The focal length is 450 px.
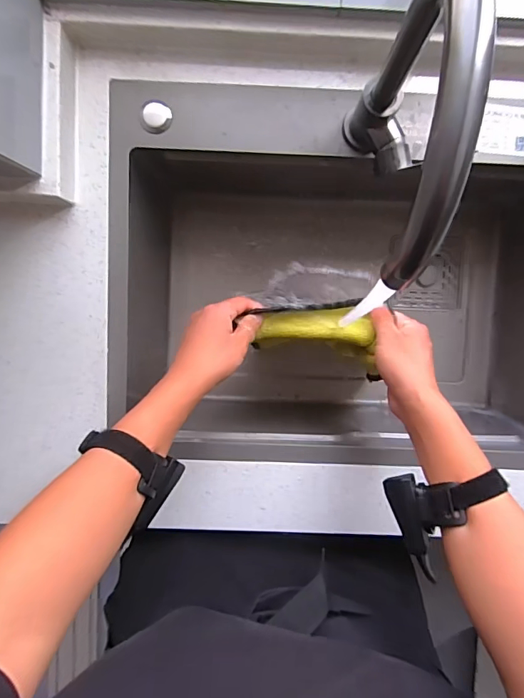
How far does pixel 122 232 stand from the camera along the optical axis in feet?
1.777

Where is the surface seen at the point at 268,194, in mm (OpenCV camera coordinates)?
(11, -242, 696)

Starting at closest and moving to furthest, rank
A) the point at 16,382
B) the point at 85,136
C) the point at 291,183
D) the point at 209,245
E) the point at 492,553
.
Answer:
the point at 492,553, the point at 85,136, the point at 16,382, the point at 291,183, the point at 209,245

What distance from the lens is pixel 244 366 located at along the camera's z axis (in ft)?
2.463

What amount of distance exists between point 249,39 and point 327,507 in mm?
556

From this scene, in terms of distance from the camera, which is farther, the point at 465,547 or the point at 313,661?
the point at 465,547

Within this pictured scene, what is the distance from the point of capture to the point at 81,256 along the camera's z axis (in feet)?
1.763

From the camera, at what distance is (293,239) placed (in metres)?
0.737

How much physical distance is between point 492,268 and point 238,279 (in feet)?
1.406

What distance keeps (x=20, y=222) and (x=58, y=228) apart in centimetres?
4.6

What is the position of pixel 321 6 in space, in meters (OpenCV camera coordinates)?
(0.062, -0.356, 0.450)

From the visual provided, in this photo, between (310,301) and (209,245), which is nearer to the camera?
(310,301)

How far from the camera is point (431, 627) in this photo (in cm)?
59.1

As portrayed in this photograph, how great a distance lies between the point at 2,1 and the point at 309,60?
32.4 cm

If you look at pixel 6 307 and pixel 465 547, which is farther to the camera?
pixel 6 307

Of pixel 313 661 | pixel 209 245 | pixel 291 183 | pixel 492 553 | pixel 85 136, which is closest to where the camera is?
pixel 313 661

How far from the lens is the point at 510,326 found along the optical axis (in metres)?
0.701

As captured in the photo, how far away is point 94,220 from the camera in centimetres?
53.2

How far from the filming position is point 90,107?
20.32 inches

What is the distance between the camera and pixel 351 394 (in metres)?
0.759

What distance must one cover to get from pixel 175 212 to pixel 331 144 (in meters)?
0.306

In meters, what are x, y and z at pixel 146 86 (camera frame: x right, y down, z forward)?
(-0.133, -0.304, 0.515)

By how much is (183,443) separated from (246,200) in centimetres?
38.6
